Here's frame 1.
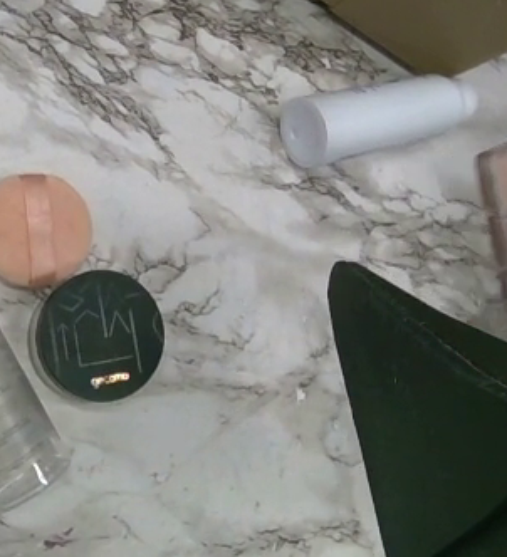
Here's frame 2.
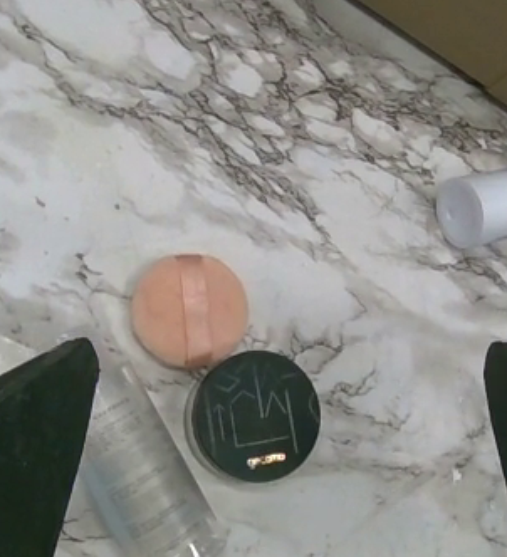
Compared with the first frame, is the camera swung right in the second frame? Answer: No
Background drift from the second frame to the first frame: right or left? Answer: Left
